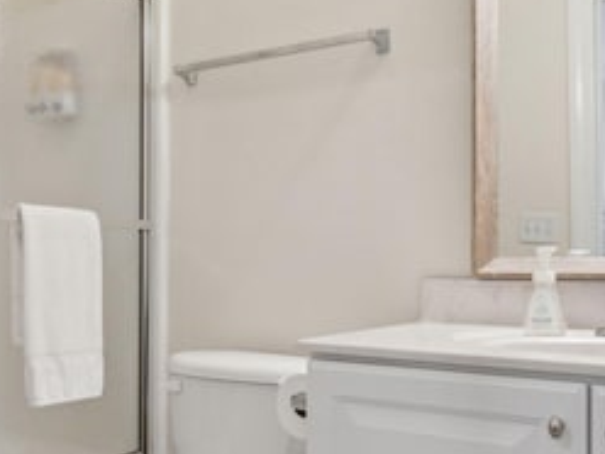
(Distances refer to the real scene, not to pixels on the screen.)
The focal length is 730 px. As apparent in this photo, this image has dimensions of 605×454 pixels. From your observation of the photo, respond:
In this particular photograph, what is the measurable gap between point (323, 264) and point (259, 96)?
479 mm

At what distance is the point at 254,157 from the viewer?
192 centimetres

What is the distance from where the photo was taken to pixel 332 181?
5.84 ft

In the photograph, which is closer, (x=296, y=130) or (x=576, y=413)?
(x=576, y=413)

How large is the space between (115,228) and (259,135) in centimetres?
47

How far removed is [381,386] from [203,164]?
41.7 inches

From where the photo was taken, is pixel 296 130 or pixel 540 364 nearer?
pixel 540 364

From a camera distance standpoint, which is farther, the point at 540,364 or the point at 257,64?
the point at 257,64

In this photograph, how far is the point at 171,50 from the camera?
6.86 feet

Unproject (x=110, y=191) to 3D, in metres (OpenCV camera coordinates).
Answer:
(-0.53, -0.10, 2.00)

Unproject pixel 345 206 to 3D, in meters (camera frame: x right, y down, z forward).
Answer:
(0.10, -0.05, 1.76)

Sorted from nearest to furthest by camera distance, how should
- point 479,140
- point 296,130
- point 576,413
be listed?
point 576,413 < point 479,140 < point 296,130

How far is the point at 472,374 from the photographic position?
1057mm

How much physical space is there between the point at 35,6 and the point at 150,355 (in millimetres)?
981

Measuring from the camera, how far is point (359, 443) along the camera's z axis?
1142mm

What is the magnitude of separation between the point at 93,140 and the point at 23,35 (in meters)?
0.31

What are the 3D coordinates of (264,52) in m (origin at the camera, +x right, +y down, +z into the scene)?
(-0.10, -0.44, 1.86)

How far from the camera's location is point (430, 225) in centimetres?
164

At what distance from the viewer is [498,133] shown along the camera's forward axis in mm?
1562

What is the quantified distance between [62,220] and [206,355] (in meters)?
0.46

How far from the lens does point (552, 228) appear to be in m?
1.49

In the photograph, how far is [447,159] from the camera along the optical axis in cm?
162

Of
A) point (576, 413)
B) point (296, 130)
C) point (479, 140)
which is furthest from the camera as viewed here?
point (296, 130)
